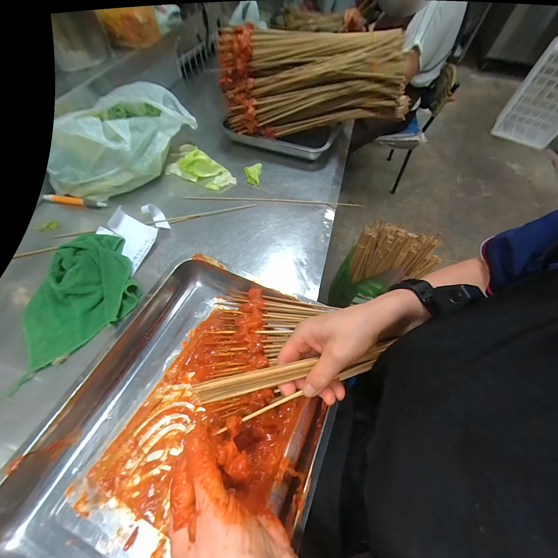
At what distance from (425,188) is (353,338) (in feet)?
5.223

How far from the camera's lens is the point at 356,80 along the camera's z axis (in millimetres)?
537

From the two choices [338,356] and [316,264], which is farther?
[316,264]

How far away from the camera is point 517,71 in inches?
71.48

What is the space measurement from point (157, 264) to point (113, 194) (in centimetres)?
21.7

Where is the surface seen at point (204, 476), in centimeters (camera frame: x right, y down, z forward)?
(-6.0, 15.8, 19.9)

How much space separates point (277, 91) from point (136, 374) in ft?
2.090

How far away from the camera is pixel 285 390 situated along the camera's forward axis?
0.253 meters

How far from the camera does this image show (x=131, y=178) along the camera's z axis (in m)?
0.520

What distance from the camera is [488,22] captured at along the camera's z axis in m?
1.538

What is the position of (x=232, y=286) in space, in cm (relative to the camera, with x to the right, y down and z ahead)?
(-7.3, 1.1, 39.2)

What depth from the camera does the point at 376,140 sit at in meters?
1.231

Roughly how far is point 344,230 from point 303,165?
30.40 inches

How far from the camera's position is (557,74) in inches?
59.07

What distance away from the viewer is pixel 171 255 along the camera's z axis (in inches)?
18.42

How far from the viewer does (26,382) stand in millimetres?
339

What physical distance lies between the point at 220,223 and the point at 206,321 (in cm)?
22.3

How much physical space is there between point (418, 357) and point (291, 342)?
11.6cm

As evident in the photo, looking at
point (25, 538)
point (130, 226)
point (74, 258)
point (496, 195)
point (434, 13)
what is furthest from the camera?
point (496, 195)

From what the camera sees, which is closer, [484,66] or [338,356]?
[338,356]

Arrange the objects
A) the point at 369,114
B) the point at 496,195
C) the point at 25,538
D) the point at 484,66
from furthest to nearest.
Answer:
the point at 484,66 > the point at 496,195 > the point at 369,114 > the point at 25,538

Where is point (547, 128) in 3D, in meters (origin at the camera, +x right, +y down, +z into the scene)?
(1.738, -0.975, 1.613)

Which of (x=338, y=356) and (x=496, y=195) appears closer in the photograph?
(x=338, y=356)
